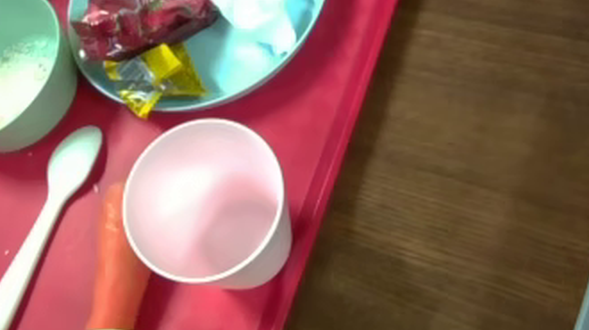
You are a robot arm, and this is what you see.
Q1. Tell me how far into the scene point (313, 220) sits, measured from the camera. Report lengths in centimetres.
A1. about 32 cm

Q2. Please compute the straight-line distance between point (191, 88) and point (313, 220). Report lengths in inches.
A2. about 4 in

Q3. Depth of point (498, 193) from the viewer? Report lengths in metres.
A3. about 0.32 m

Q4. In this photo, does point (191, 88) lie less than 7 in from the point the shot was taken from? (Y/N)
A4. N

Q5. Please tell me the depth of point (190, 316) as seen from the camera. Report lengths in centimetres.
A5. about 32 cm

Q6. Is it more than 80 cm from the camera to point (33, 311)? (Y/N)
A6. N

